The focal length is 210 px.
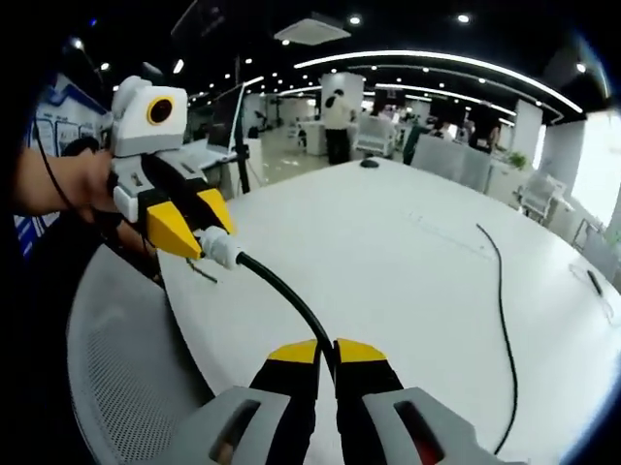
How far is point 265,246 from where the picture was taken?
43.0 centimetres

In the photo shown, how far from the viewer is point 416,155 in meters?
1.022

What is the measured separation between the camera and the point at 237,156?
598 mm

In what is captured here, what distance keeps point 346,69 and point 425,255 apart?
5.918m

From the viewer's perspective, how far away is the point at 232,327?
10.51 inches

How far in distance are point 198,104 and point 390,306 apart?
6039 millimetres

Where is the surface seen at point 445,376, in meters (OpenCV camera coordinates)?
(0.170, 0.183, 0.192)

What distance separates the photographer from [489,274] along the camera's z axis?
345 millimetres

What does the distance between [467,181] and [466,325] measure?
0.913m

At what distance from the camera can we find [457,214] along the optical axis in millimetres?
575

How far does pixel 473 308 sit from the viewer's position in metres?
0.279

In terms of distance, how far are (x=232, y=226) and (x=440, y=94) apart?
6.336m

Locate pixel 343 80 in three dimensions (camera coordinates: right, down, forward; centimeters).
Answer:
(60.2, -422.6, 415.5)

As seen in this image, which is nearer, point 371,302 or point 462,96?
point 371,302

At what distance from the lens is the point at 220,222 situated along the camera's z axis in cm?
13.5

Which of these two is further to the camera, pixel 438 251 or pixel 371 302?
pixel 438 251

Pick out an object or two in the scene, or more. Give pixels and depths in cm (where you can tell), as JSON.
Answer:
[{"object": "mesh chair", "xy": [127, 379]}, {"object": "cable", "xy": [286, 295]}, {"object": "gland", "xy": [220, 247], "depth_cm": 11.5}]

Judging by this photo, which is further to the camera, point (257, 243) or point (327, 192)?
point (327, 192)
